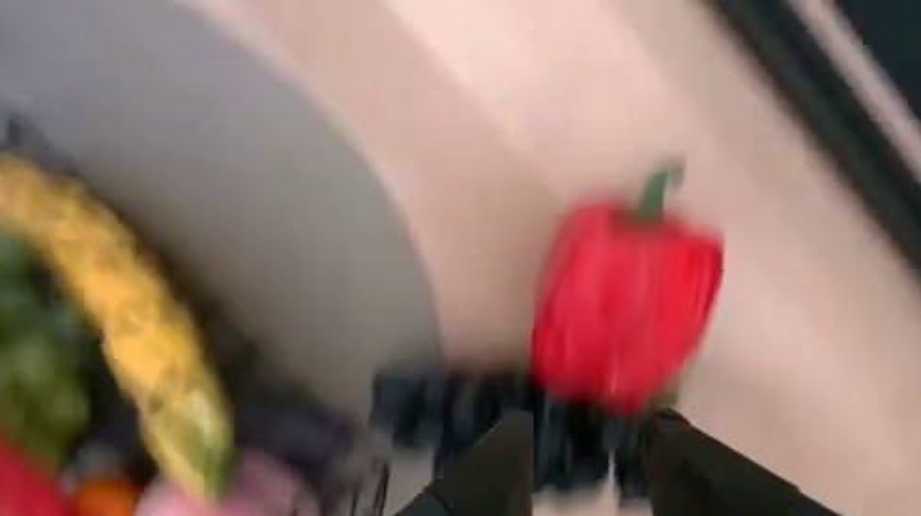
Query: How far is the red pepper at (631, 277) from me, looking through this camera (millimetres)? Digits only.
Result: 231
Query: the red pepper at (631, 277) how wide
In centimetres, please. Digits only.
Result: 6.7
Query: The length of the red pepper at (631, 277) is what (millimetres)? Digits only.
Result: 108
